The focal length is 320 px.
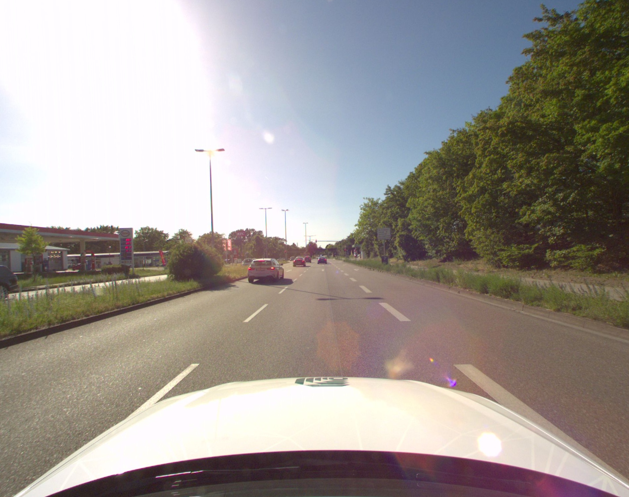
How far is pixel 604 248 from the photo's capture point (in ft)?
39.9

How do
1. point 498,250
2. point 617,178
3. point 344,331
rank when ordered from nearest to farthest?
point 344,331 < point 617,178 < point 498,250

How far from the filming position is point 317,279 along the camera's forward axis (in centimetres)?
2084

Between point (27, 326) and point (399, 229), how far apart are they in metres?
35.8

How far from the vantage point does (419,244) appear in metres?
36.8

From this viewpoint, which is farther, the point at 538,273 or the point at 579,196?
the point at 538,273

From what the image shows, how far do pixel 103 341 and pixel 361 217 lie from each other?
2724 inches

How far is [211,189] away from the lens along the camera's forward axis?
85.6 ft

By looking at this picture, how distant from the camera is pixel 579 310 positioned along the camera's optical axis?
6.87 meters

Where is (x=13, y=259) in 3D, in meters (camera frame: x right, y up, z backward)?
(-56.67, -2.14, -61.32)

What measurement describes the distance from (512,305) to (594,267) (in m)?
6.28

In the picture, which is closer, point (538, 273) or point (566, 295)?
point (566, 295)

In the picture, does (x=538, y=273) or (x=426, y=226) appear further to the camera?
(x=426, y=226)

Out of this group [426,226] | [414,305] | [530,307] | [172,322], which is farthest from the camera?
[426,226]

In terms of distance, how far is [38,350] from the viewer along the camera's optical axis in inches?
211

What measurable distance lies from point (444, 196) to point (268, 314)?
22875mm

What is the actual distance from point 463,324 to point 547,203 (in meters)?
10.2

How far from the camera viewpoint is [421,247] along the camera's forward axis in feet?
121

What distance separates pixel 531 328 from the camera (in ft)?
20.9

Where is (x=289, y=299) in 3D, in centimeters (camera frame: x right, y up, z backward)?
(-86, -179, -1136)

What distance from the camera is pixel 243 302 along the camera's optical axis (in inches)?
426

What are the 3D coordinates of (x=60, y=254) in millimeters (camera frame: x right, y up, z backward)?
(-56543, -1398, -72366)

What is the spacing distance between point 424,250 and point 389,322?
1232 inches
